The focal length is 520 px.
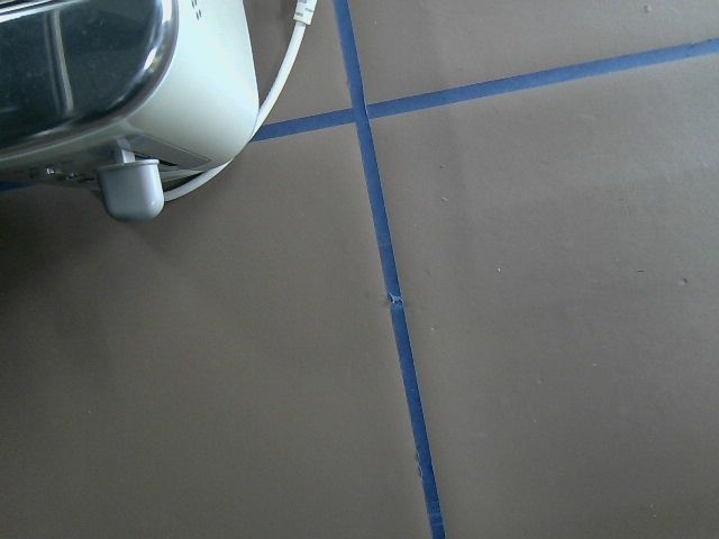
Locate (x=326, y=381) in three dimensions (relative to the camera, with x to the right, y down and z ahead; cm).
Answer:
(-2.4, 7.8, 37.5)

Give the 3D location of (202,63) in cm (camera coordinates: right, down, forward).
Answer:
(-6.7, -8.9, 22.2)

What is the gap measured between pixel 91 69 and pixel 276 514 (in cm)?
32.0

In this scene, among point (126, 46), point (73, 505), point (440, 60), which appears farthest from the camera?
point (73, 505)

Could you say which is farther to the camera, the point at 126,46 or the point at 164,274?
the point at 164,274

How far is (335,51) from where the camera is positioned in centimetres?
35.7

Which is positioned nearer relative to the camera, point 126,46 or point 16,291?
point 126,46

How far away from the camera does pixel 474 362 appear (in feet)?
1.225

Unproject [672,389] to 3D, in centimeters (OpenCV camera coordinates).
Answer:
(22.3, 8.3, 37.3)

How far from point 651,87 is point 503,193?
12.3cm

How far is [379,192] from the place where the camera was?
366 millimetres

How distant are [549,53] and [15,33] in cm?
31.2

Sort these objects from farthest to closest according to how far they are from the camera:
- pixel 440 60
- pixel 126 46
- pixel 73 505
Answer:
pixel 73 505 → pixel 440 60 → pixel 126 46

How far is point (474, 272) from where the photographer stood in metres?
0.369

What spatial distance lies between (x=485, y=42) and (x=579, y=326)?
0.208 meters

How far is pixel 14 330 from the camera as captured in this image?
374 millimetres

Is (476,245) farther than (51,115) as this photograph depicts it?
Yes

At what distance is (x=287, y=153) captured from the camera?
0.363 metres

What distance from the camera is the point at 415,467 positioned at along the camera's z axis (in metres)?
0.379

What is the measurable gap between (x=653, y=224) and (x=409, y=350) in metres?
0.192

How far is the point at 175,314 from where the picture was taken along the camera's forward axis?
14.66 inches

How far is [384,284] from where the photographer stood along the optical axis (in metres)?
0.370

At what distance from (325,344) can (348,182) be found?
116 millimetres
